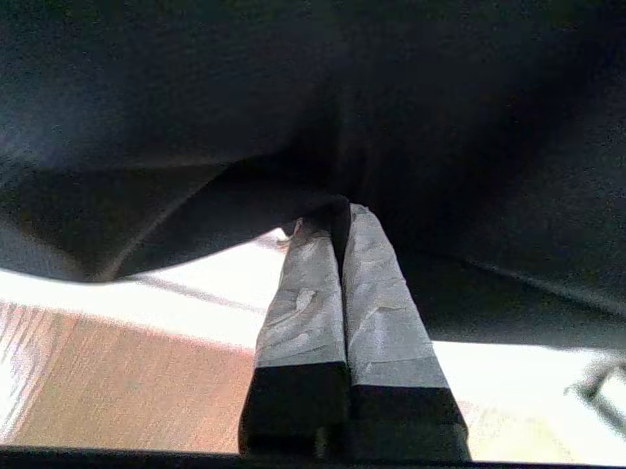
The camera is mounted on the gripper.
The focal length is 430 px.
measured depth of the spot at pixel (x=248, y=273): 9 inches.
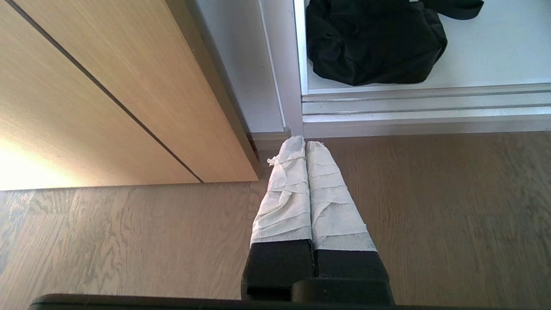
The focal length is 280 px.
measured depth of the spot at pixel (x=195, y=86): 16 inches.
